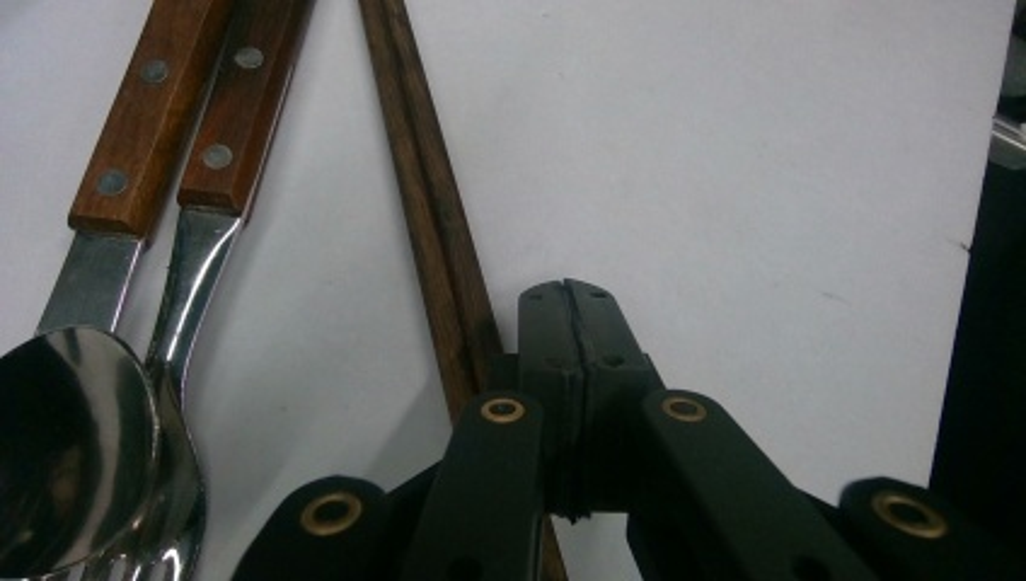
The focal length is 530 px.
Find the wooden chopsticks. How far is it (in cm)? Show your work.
Location: (424, 182)
Opposite edges: (405, 211), (457, 199)
Size in the image = sqrt((457 - 405)^2 + (211 - 199)^2) = 53 px
Physical size ≈ 1.2 cm
Distance = focal length * physical size / size in the image = 530 * 1.2 / 53 = 12.0 cm
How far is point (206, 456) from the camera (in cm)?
9.8
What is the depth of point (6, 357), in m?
0.079
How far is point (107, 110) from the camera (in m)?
0.122
